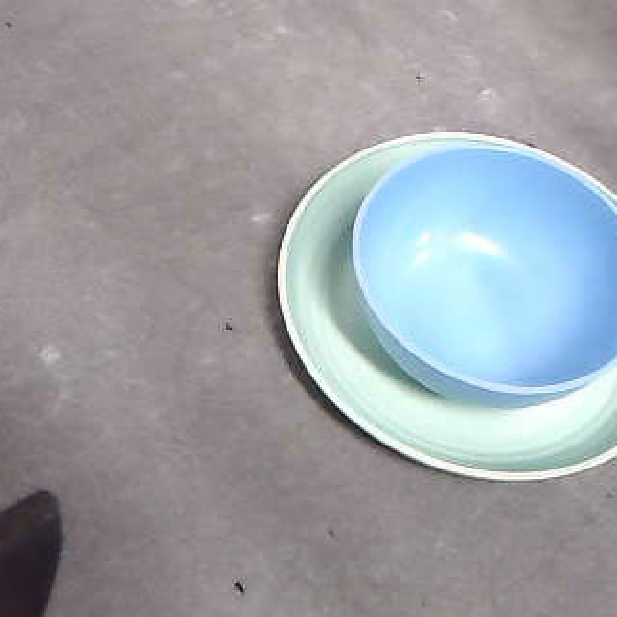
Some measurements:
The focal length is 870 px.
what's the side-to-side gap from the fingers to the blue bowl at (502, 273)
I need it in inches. Right 2.4in
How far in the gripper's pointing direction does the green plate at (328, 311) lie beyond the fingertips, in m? About 0.285m
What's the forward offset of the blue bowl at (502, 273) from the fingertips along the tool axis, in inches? About 12.8in
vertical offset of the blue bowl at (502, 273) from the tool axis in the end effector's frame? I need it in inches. Down 2.9in
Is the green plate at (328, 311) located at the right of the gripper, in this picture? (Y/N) N
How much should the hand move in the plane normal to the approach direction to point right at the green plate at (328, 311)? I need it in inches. Left 1.1in, down 3.1in
